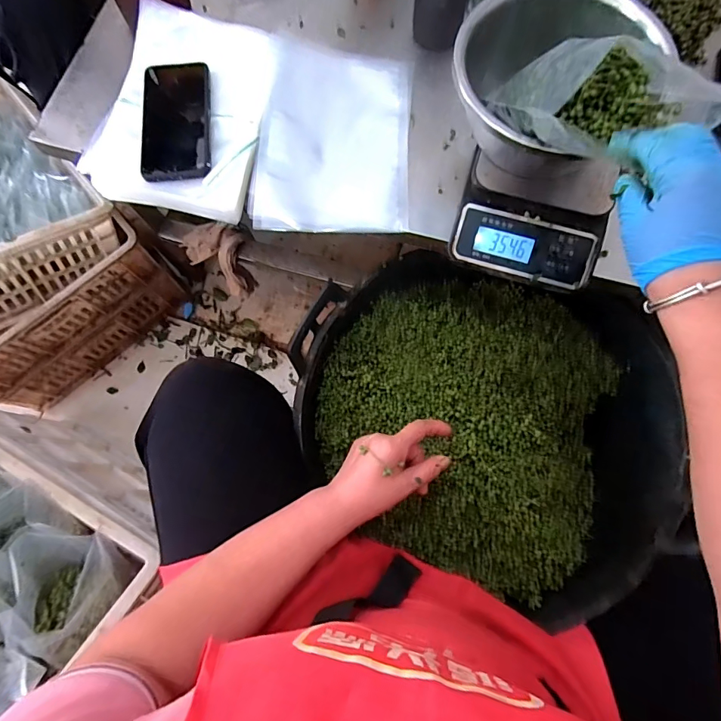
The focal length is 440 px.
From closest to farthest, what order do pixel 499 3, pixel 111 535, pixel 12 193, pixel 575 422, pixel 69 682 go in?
pixel 69 682 < pixel 499 3 < pixel 111 535 < pixel 575 422 < pixel 12 193

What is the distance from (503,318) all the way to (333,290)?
0.243 metres

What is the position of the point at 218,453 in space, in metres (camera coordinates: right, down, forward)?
(-0.159, 0.104, 0.489)

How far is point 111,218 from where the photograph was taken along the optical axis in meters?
0.740

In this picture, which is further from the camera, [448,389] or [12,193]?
[12,193]

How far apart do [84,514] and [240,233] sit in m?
0.487

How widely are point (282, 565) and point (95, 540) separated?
0.789ft

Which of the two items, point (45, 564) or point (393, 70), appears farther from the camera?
point (393, 70)

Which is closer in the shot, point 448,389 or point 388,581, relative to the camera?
point 388,581

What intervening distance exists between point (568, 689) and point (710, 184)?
0.410m

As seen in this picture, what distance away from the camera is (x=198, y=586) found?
341 mm

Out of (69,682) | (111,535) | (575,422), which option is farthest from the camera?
(575,422)

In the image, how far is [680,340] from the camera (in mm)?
277

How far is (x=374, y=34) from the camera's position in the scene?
587 mm

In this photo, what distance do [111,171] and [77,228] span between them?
0.927 ft

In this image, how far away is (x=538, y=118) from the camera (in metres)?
0.357

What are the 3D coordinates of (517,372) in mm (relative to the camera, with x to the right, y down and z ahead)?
(210, 16, 584)

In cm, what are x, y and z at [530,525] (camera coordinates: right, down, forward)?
(19.8, 19.2, 50.9)

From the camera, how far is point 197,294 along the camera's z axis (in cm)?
98.6

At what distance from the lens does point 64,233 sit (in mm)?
691

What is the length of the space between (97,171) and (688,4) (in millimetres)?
755

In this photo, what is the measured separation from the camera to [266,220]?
19.70 inches

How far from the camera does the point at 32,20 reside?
0.575 meters
